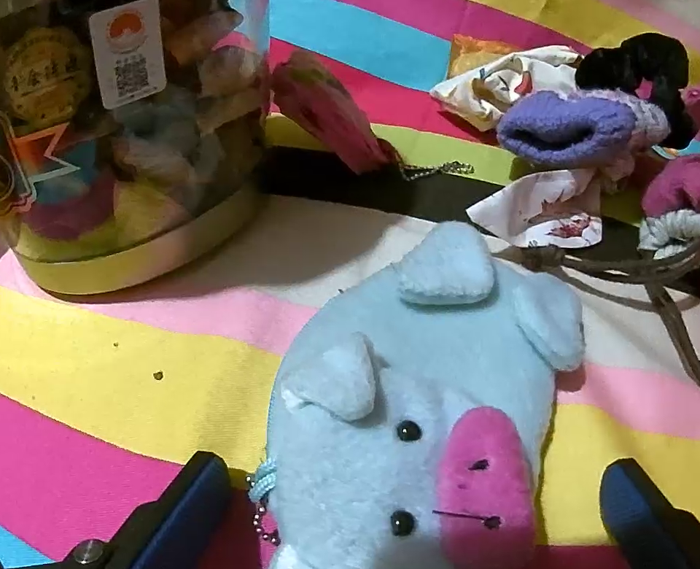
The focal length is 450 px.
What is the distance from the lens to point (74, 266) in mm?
145

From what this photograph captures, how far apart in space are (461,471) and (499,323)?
0.05 metres

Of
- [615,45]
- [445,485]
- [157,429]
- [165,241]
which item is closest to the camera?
[445,485]

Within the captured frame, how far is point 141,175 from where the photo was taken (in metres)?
0.13

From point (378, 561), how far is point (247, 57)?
160mm

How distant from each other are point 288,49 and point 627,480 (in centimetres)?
31.6

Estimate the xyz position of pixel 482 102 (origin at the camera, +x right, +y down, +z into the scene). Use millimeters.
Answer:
(73, -107, 239)

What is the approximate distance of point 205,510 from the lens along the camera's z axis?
95 millimetres

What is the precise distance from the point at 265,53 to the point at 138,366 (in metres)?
0.12

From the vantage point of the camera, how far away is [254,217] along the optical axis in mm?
191

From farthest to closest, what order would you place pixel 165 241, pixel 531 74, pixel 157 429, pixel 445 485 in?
pixel 531 74, pixel 165 241, pixel 157 429, pixel 445 485

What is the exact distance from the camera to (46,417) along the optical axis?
124mm

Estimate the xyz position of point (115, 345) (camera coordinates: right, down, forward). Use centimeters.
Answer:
(-8.5, 2.0, 14.5)

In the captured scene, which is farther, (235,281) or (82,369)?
(235,281)

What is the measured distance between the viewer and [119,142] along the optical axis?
0.12 meters

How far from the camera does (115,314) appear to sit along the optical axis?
154mm

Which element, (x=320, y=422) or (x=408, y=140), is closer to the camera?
(x=320, y=422)

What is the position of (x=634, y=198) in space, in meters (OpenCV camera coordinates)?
(0.158, -0.053, 0.217)

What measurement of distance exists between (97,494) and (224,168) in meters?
0.12

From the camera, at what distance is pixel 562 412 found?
0.13 m

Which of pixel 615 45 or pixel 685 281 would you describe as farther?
pixel 615 45

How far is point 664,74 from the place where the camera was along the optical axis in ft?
0.63

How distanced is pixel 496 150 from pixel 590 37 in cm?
17.8
